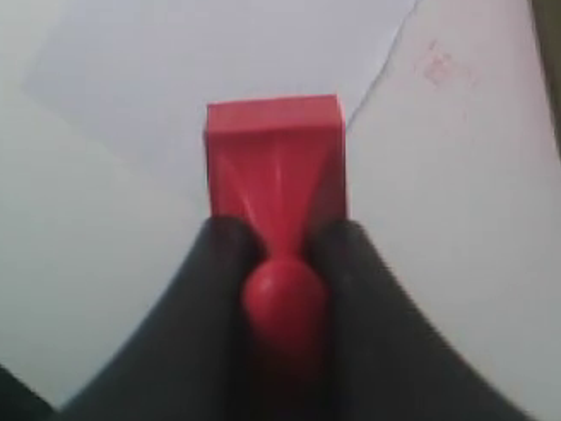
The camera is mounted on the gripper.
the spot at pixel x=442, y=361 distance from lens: 8.3 cm
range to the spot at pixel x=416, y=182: 28.9 cm
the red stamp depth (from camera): 11.5 cm
